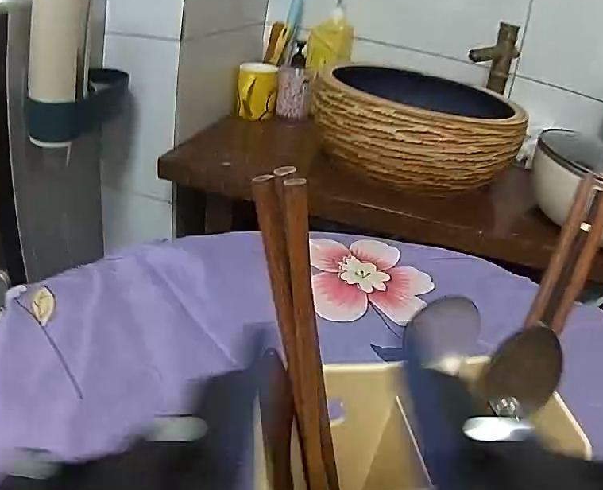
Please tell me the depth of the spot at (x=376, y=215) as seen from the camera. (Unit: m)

0.715 meters

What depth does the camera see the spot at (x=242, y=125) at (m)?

0.951 meters

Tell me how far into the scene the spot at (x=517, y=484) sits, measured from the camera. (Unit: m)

0.068 meters

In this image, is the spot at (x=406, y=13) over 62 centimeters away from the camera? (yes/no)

yes

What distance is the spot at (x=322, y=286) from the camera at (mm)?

515 millimeters

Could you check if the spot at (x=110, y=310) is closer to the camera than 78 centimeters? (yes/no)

yes

